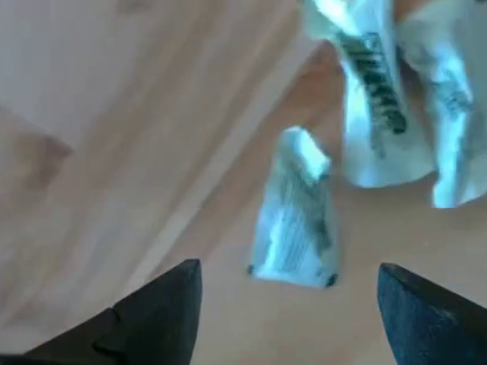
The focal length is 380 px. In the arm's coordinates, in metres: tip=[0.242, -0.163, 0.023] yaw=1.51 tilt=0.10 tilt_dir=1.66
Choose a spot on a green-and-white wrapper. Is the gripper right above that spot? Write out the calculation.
Green-and-white wrapper: at (296, 246)
Spot straight below the gripper: (285, 252)
Offset right in the image: about 0.004 m
Offset up in the image: about 0.002 m
Image right, in the arm's axes = (cos(yaw), sin(yaw)) = (cos(1.51), sin(1.51)) = (0.061, 0.998)
Image up, in the arm's axes = (-sin(yaw), cos(yaw)) = (-0.998, 0.061)
Move = offset right * image right + offset up * image up = 0.004 * (0.061, 0.998) + 0.002 * (-0.998, 0.061) = (-0.002, 0.004) m
Goal = tip + move = (0.242, -0.163) + (-0.002, 0.004) = (0.240, -0.159) m
Length of the move = sqrt((-0.002)^2 + 0.004^2) = 0.004 m
Lined up (within 0.02 m)? 0.004 < 0.02, so yes
